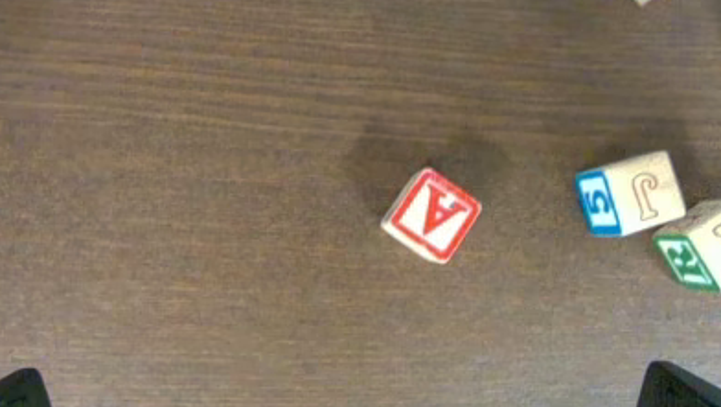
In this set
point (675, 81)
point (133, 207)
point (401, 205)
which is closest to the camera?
point (401, 205)

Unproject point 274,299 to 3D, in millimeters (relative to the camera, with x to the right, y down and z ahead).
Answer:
(-39, 44, 276)

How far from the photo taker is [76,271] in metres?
0.269

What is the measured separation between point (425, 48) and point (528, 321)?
139 millimetres

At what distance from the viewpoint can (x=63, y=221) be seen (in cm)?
27.0

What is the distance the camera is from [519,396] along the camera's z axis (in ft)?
0.924

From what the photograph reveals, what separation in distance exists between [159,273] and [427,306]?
0.125 m

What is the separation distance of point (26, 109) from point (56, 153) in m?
0.025

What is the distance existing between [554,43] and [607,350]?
0.495 ft

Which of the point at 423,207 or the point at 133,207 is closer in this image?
the point at 423,207

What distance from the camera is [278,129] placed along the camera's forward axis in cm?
28.1

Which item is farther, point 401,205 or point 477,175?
point 477,175

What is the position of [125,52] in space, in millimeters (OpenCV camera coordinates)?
(-111, -71, 278)

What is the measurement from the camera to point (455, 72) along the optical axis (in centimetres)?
29.0

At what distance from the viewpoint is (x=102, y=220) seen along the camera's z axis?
0.272 metres

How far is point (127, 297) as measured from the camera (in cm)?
27.0

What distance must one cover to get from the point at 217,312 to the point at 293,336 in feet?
0.119

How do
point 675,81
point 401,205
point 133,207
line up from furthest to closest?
1. point 675,81
2. point 133,207
3. point 401,205

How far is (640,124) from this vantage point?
0.295m

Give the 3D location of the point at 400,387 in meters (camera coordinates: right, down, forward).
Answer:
(0.018, 0.085, 0.277)

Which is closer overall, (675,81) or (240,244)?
(240,244)

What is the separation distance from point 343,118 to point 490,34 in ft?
0.277

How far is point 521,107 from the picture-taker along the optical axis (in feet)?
0.955
